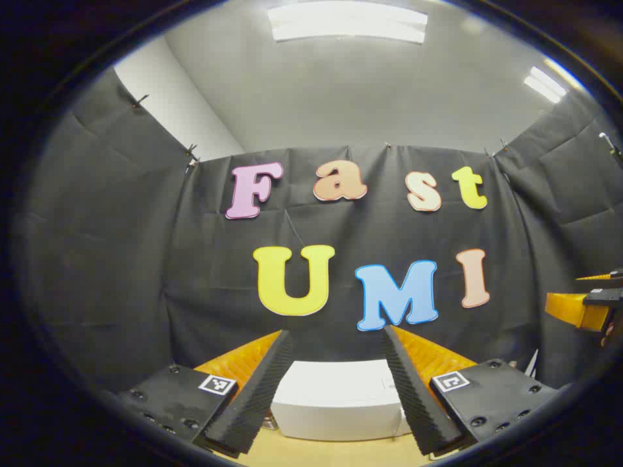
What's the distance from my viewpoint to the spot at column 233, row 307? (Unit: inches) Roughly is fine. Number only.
31
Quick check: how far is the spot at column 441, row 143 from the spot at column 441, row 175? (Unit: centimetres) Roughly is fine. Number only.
181
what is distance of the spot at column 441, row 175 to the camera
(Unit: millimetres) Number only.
931
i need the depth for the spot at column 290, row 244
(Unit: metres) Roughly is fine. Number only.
0.87
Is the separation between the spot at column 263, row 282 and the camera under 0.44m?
no
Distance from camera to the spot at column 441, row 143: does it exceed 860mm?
yes
